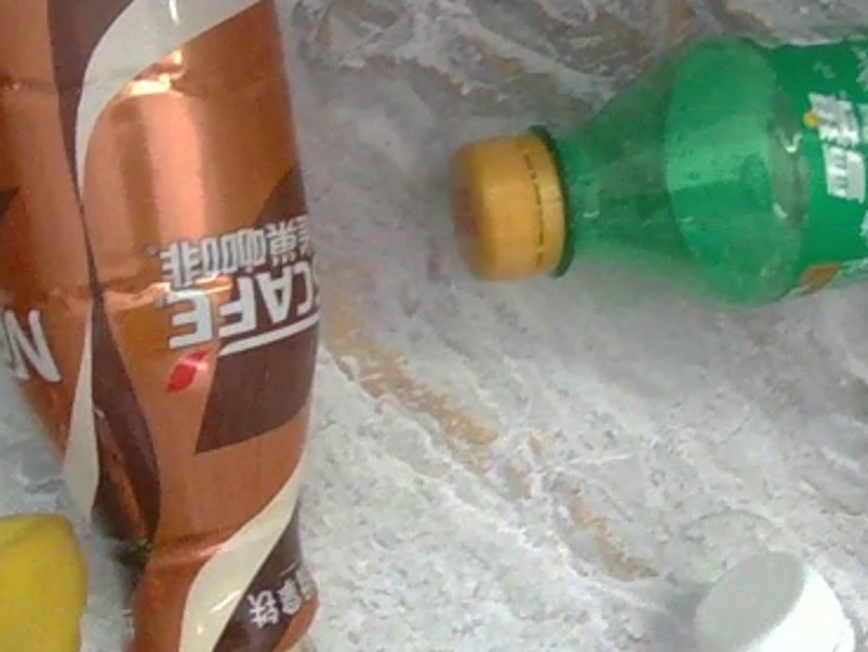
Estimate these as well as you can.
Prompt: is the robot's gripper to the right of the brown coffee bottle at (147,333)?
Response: yep

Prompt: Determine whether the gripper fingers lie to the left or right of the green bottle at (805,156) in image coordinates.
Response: left

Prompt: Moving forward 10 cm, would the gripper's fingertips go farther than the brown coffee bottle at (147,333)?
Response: yep

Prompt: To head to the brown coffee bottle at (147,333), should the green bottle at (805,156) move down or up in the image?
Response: down

